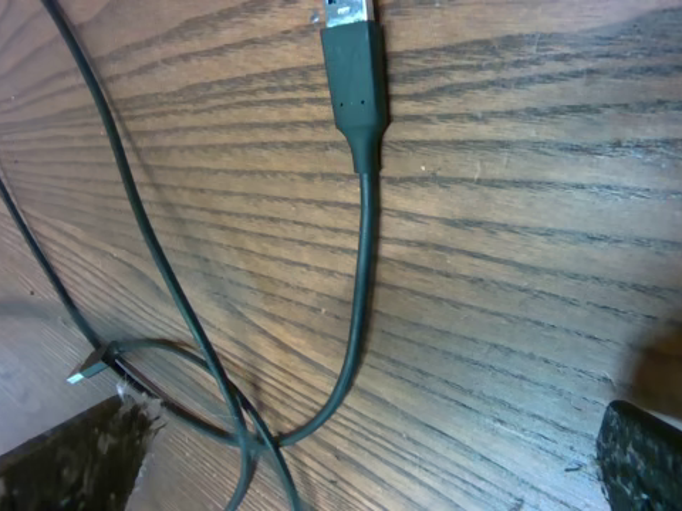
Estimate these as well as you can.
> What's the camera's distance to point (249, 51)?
Roughly 14.6 cm from the viewpoint.
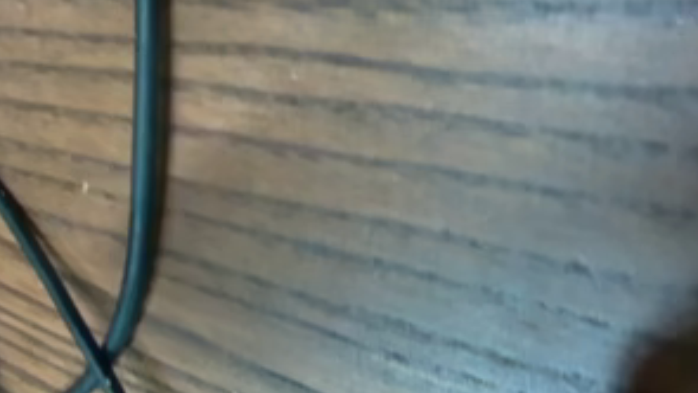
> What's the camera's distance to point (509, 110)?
Roughly 10.0 cm from the viewpoint.
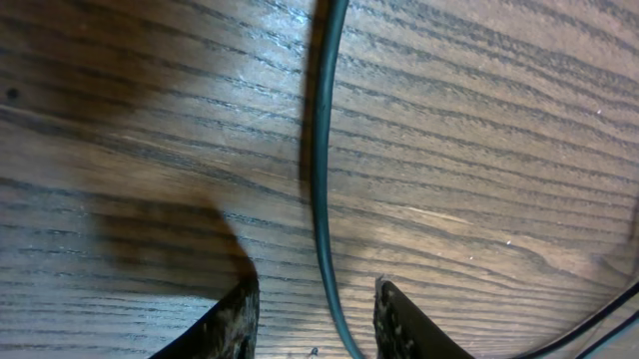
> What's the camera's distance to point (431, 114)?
Roughly 9.1 cm from the viewpoint.
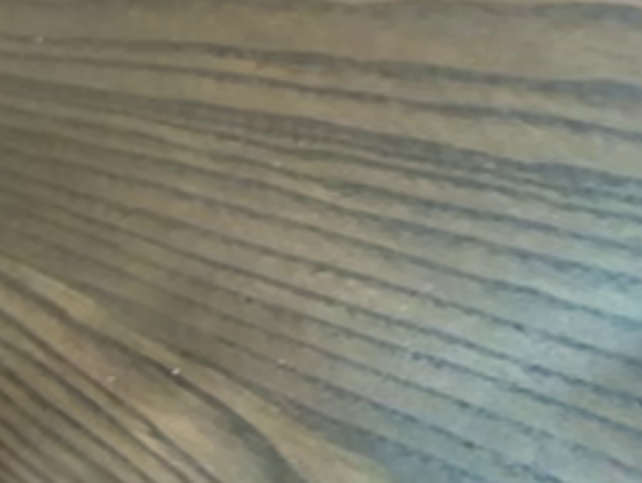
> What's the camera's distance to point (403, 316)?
Roughly 19.9 cm from the viewpoint.
